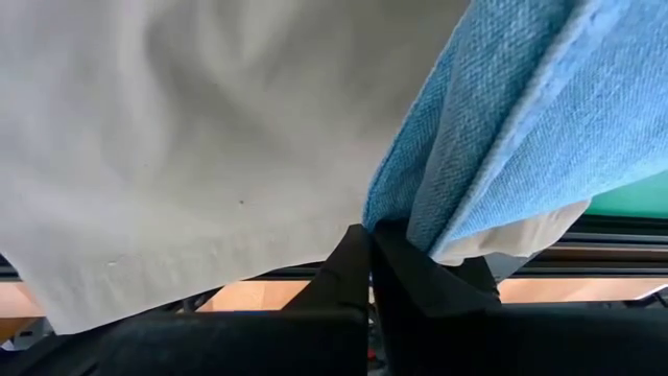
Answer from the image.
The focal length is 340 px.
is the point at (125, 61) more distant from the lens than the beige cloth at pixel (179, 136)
No.
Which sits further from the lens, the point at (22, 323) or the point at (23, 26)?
The point at (22, 323).
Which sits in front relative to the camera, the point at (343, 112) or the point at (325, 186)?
The point at (343, 112).
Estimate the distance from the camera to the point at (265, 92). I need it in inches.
5.8 inches.
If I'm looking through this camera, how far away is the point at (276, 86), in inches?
5.7 inches.
